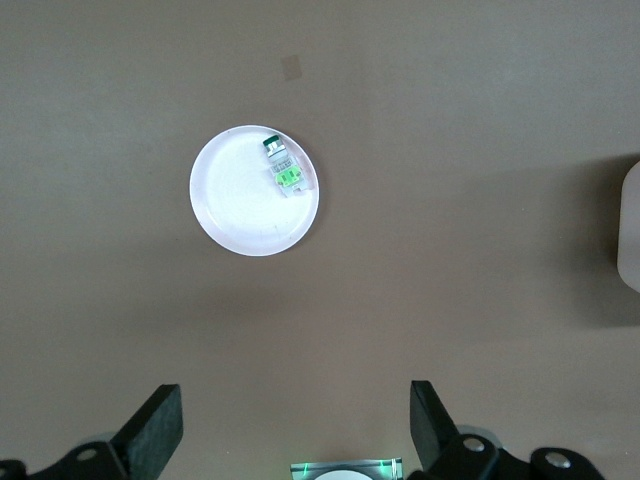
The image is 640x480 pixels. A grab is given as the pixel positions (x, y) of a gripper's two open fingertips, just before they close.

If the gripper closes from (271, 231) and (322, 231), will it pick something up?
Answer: No

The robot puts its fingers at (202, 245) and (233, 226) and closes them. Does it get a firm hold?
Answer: Yes

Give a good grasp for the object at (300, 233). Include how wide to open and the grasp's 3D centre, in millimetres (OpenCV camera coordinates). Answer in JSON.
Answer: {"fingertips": [[276, 234], [286, 255]], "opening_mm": 34, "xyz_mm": [-62, 1, 577]}

